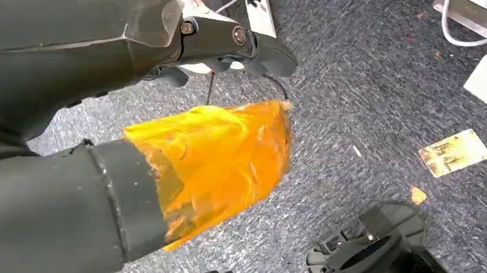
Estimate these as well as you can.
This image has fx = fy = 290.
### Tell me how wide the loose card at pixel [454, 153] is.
54 millimetres

